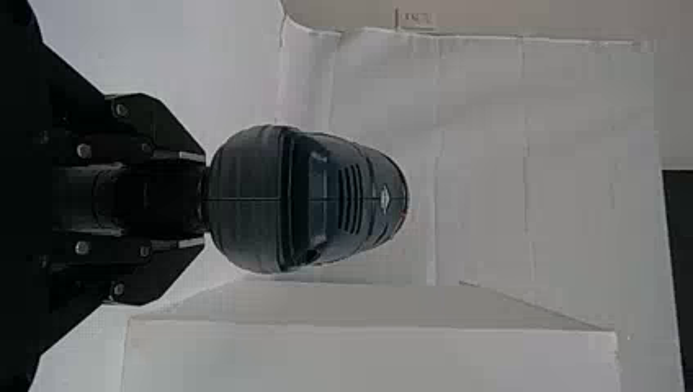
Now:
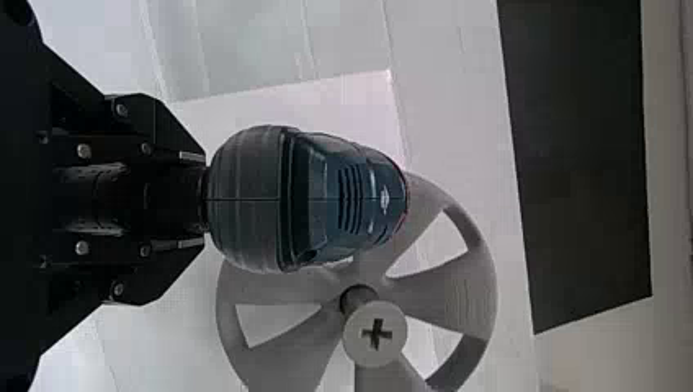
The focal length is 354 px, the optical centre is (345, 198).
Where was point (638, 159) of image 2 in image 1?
out of view
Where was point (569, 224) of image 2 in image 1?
out of view
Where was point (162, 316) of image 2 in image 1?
out of view
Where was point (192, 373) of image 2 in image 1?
out of view
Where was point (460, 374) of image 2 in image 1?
out of view
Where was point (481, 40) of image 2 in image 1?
[641, 217]
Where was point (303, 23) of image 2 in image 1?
[431, 169]
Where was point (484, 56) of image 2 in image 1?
[644, 236]
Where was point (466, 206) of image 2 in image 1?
out of view
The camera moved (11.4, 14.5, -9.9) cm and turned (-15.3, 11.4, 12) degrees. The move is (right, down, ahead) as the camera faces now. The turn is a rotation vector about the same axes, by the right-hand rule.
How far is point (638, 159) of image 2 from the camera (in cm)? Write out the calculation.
In image 1: out of view, so can't triangulate
Estimated depth: about 128.2 cm
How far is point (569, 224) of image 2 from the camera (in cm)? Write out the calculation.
In image 1: out of view, so can't triangulate
Estimated depth: about 125.5 cm
